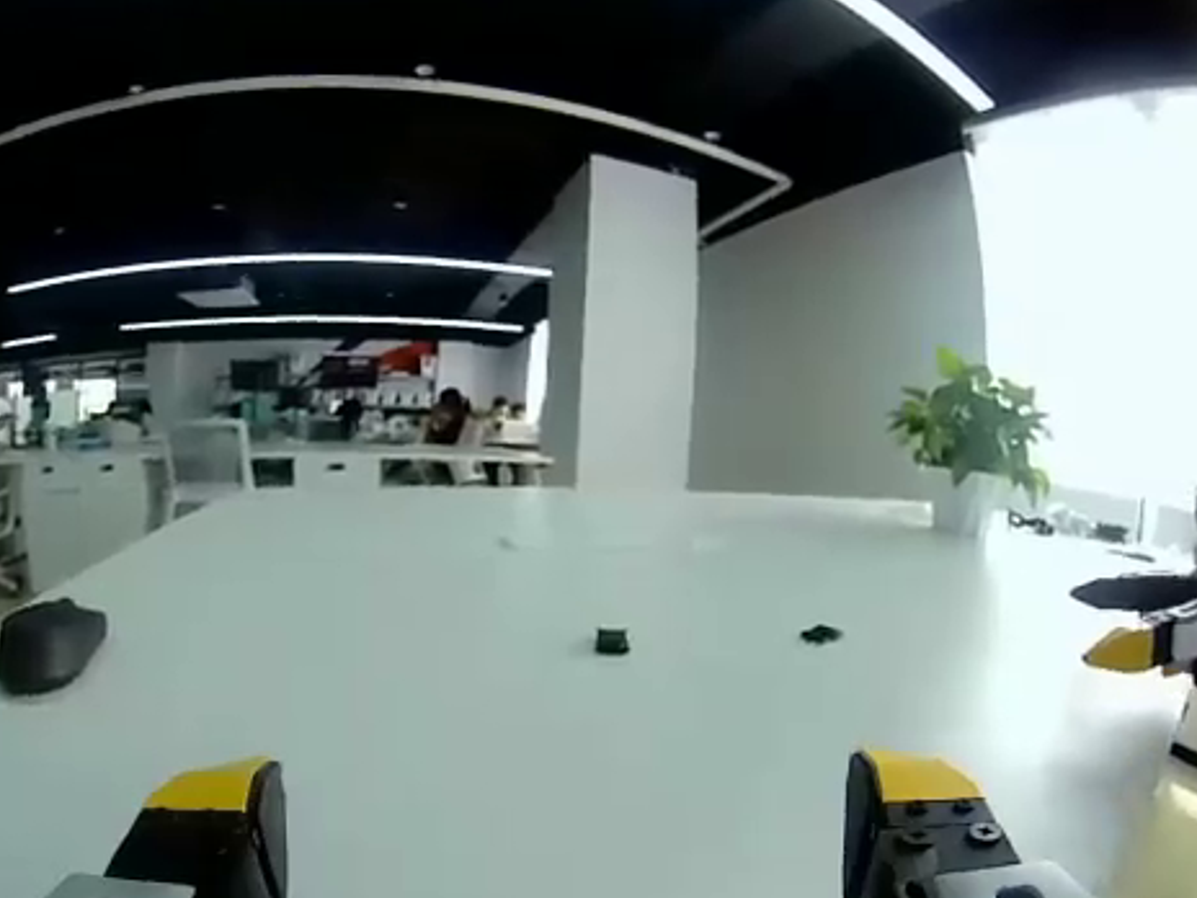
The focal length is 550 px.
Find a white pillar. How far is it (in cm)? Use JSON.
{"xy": [617, 230], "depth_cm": 278.7}
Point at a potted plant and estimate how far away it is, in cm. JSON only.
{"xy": [973, 429], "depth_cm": 79.8}
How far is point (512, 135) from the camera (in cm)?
266.7
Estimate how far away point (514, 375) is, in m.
5.219
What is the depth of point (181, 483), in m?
2.150
